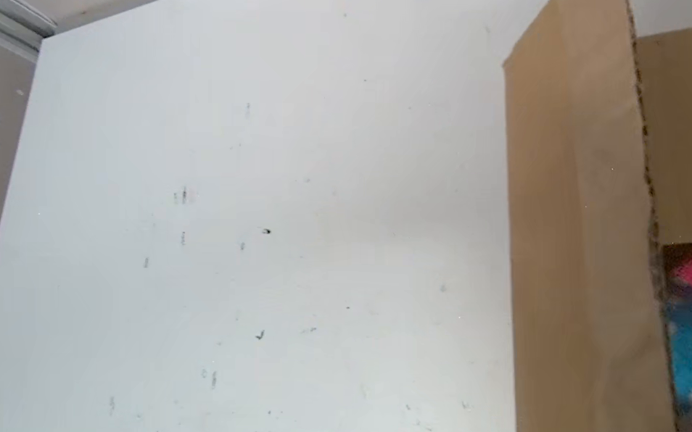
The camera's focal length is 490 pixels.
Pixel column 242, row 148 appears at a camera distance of 45.6 cm.
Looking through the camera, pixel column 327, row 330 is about 36.7 cm away.
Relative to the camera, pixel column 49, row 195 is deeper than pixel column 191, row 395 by 15.7 cm.
